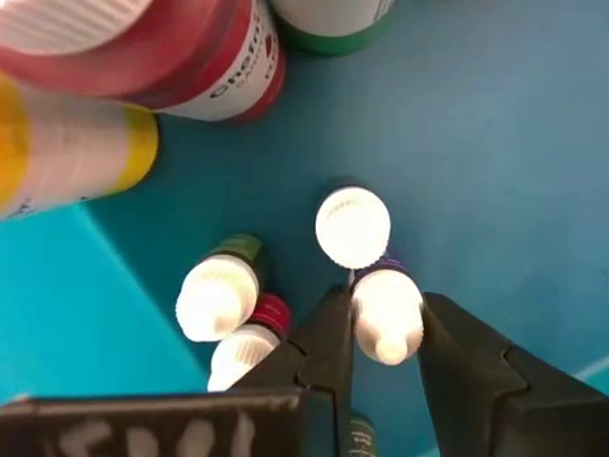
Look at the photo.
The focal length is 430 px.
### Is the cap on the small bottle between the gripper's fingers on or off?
On

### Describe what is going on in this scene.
A dark gripper is positioned around a small white-capped bottle on a blue surface. A few other small bottles with white caps are nearby. Larger containers, including a red one and a yellow one, are near the top and left of the view.

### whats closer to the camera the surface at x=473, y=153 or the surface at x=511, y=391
surface at x=511, y=391

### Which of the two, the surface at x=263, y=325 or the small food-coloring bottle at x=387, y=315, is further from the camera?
surface at x=263, y=325

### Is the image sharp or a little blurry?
A little blurry

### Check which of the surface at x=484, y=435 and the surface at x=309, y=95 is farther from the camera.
surface at x=309, y=95

